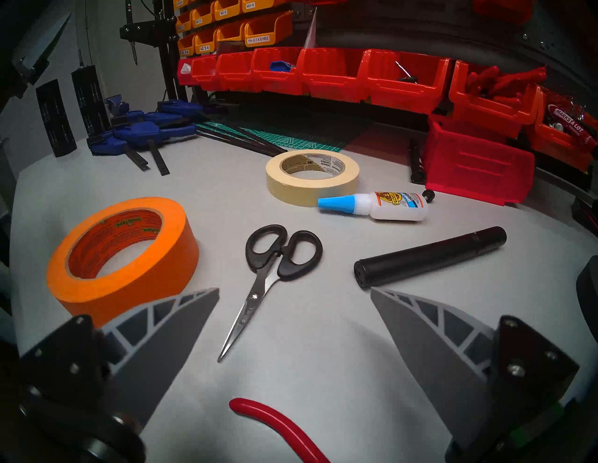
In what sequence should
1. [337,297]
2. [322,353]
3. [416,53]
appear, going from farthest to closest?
[416,53] > [337,297] > [322,353]

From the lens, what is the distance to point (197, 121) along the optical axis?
0.551m

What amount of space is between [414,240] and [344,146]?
0.251m

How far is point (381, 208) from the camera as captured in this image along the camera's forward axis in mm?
218

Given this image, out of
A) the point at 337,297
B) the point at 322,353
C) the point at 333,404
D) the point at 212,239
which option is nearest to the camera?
the point at 333,404

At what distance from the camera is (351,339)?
0.137m

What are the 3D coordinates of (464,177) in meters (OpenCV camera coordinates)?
(0.208, -0.064, 0.254)

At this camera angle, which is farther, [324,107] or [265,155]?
[324,107]

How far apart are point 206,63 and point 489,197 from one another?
60.8 centimetres

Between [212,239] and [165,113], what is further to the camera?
[165,113]

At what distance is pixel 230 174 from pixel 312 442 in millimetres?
306

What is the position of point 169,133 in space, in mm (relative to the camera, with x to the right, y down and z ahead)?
(-248, -191, 422)

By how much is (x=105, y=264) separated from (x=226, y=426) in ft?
0.579

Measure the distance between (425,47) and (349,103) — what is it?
23.4cm

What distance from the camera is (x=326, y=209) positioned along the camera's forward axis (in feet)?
0.808

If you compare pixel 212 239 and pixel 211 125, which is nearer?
pixel 212 239

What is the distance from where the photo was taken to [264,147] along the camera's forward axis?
39.2cm

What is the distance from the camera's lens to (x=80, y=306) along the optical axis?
0.114 m

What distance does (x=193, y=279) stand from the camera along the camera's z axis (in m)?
0.174

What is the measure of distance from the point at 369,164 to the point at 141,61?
1.763 metres

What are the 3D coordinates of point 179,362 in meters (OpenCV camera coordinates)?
(-0.043, 0.049, 0.077)

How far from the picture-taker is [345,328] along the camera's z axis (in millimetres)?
143

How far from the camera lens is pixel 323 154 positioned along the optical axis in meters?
0.308
